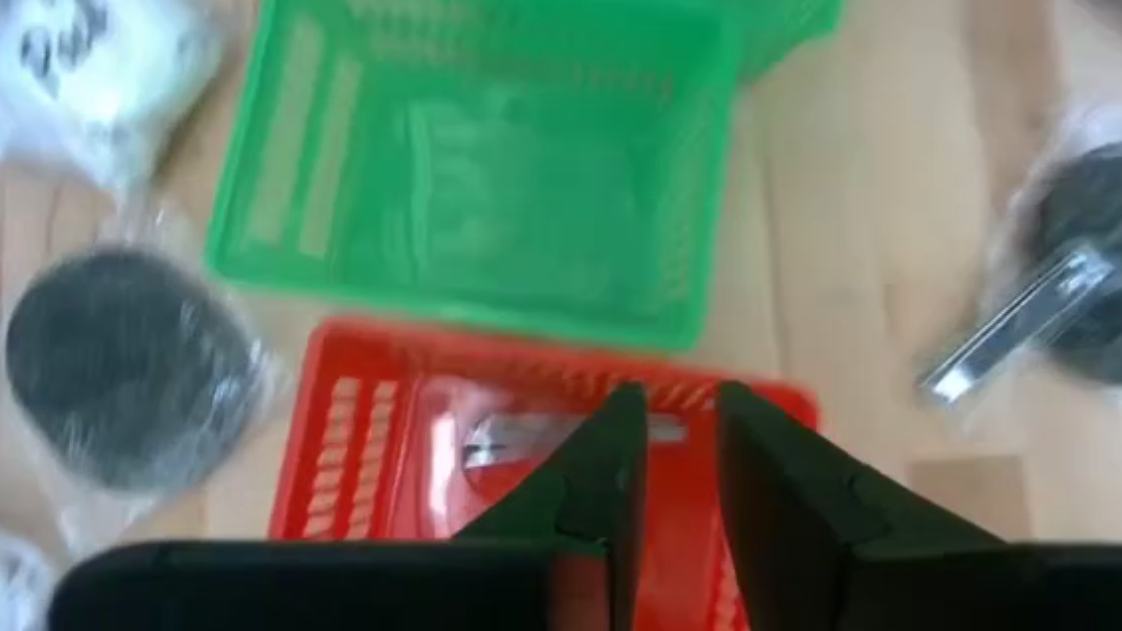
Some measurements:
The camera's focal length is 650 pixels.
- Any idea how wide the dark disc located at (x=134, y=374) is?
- Approx. 0.097 m
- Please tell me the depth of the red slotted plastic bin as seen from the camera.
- Approx. 0.230 m
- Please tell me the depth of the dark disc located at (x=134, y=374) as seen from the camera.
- Approx. 0.231 m
